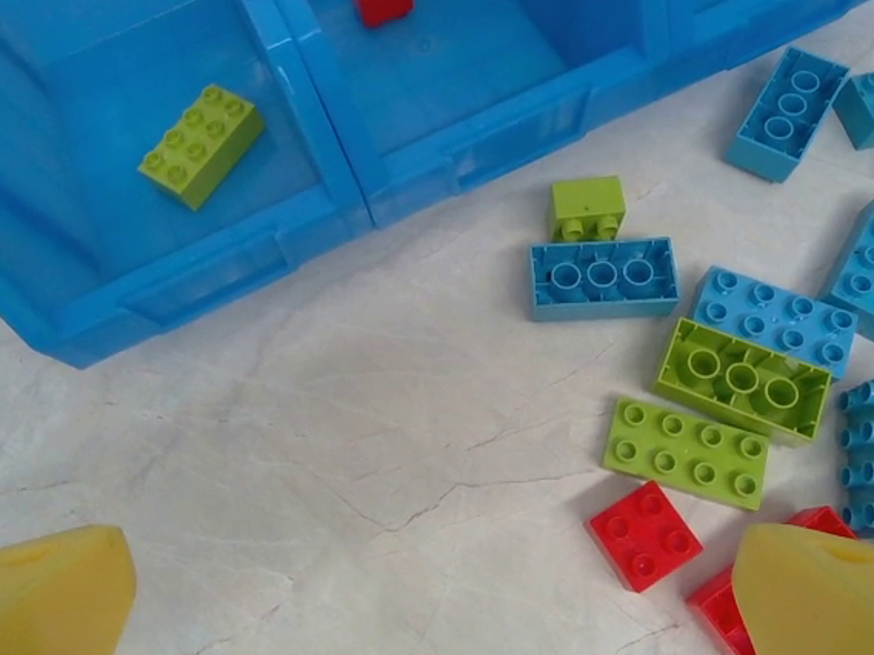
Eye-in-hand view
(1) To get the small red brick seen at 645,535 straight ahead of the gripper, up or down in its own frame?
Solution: Down
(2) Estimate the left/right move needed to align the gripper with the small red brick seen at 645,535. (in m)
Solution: 0.084 m to the right
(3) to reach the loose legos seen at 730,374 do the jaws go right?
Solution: Yes
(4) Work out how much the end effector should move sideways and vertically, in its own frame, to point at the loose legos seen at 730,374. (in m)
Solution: 0.128 m to the right, 0.057 m down
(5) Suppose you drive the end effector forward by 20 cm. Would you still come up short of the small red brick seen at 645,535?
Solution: No
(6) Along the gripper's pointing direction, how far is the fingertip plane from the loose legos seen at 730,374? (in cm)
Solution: 15.4 cm
